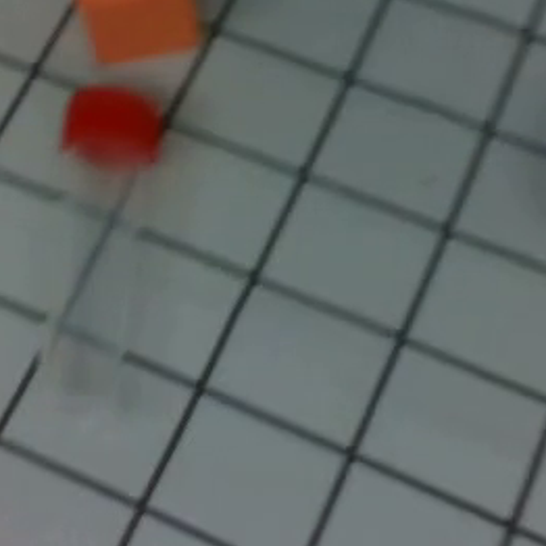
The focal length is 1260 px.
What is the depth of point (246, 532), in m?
0.370
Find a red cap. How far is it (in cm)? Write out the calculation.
Position in the image: (111, 123)
Opposite edges: (63, 127), (161, 127)
Size in pixels = 161 - 63 = 98 px
Actual size ~ 3.2 cm
Distance = focal length * actual size / size in pixels = 1260 * 3.2 / 98 = 41.1 cm
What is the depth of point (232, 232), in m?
0.408
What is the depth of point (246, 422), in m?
0.381
